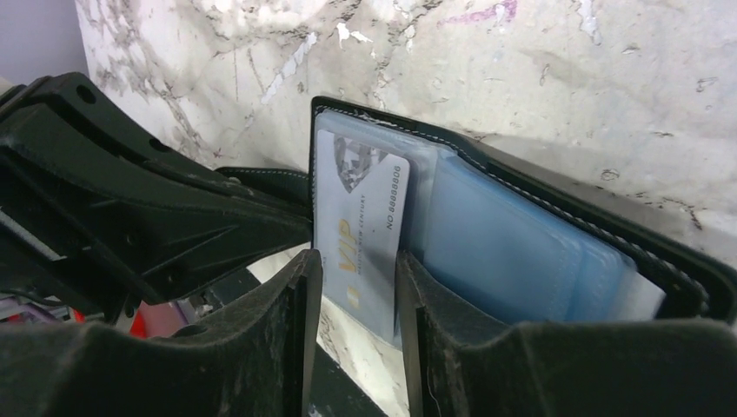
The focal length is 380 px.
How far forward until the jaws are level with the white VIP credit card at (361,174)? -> 2.6 centimetres more.
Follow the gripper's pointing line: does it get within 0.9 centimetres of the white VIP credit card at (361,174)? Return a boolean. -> false
